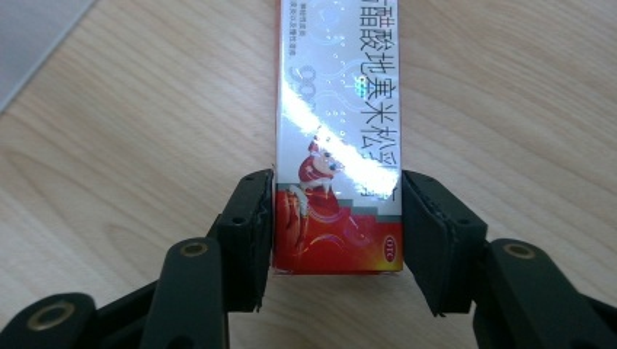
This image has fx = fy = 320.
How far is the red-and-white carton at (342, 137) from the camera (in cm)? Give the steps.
True span ≈ 3.6 cm
Endpoints: (277, 137), (399, 137)
Apparent span = 399 − 277 = 122 px
Depth = focal length × true span ÷ apparent span = 320 × 3.6 ÷ 122 = 9.4 cm
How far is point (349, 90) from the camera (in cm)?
9.4
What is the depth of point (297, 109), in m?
0.09
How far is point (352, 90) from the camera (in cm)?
9.4
